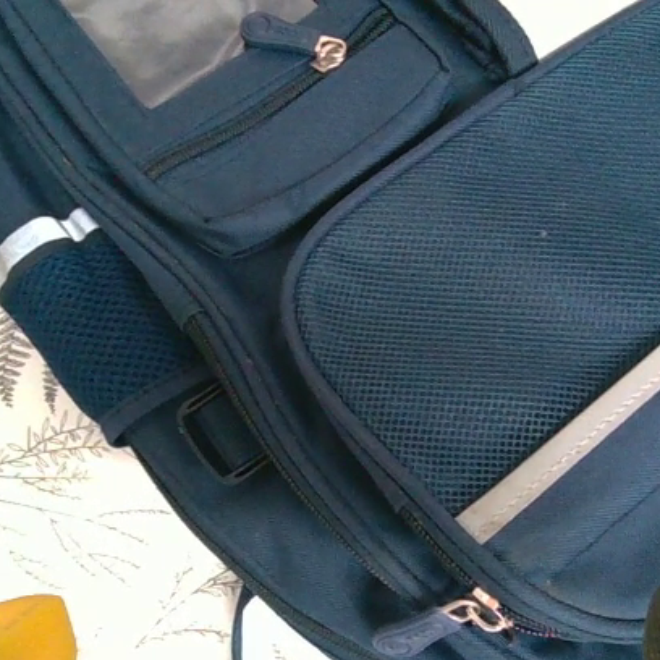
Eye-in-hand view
<question>Fingertip proximity: the zipper at 272,33 or the backpack at 473,335?</question>
<answer>backpack</answer>
